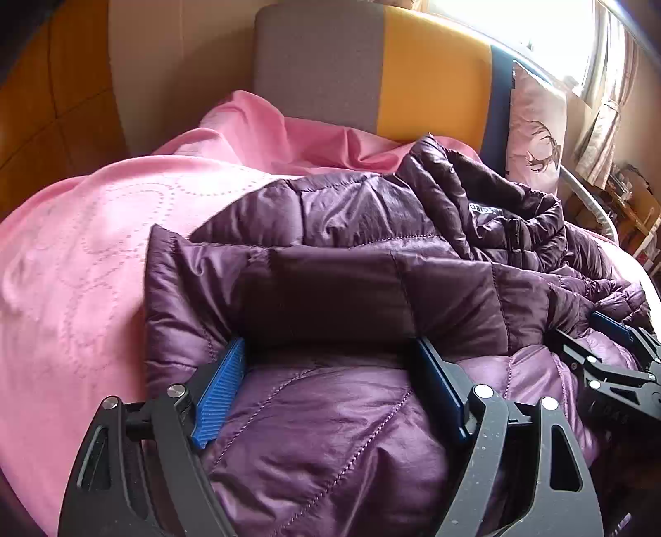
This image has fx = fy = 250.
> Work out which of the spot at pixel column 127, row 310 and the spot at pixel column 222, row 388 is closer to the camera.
In the comparison between the spot at pixel column 127, row 310 and the spot at pixel column 222, row 388, the closer to the camera is the spot at pixel column 222, row 388.
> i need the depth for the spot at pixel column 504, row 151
The spot at pixel column 504, row 151 lies at roughly 66.5 cm from the camera.
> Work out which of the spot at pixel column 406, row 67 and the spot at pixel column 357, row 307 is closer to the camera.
Measured from the camera, the closer of the spot at pixel column 406, row 67 and the spot at pixel column 357, row 307 is the spot at pixel column 357, row 307.
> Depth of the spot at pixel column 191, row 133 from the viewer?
The range from the camera to the spot at pixel column 191, row 133 is 36.5 cm.
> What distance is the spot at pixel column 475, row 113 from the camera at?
From where the picture was taken, the spot at pixel column 475, row 113 is about 61.8 cm away.
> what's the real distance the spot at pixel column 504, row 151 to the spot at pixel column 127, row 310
The 3D distance between the spot at pixel column 504, row 151 and the spot at pixel column 127, row 310 comes to 102.8 cm.
